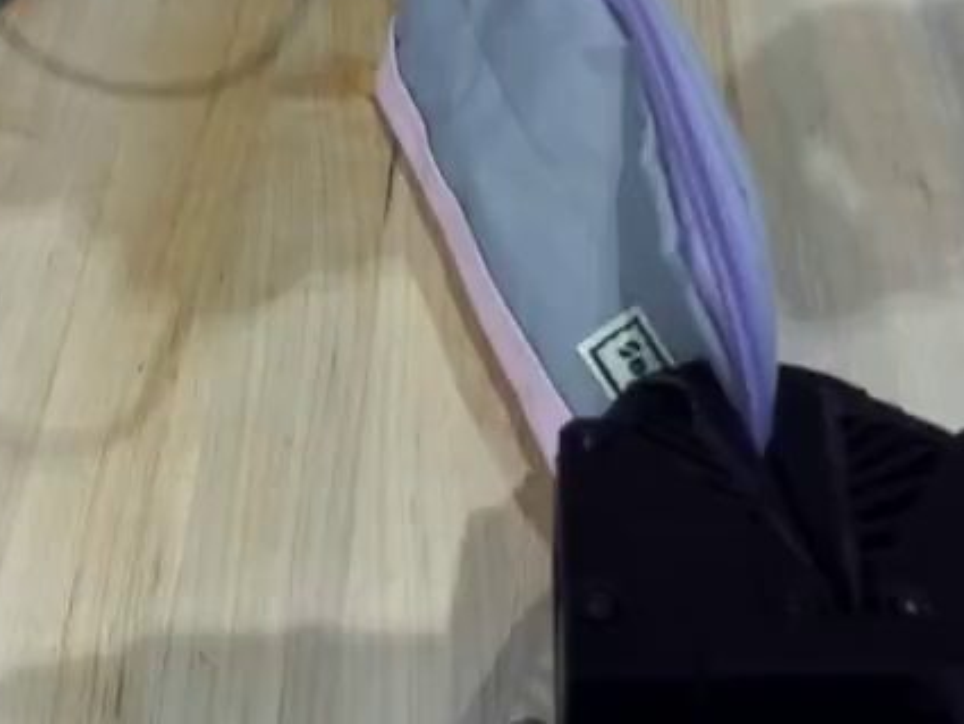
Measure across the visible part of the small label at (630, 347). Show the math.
True span ≈ 1.8 cm
Endpoints: (593, 371), (654, 333)
Span in pixels = √((654 − 593)² + (371 − 333)²) = 72 px
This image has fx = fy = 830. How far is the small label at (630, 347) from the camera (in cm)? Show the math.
Distance from the camera = focal length × true span ÷ span in pixels = 830 × 1.8 ÷ 72 = 20.8 cm
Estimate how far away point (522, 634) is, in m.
0.235
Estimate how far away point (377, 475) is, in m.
0.248
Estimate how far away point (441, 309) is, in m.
0.275
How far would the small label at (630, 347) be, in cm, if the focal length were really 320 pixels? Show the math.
Distance from the camera = focal length × true span ÷ span in pixels = 320 × 1.8 ÷ 72 = 8.0 cm
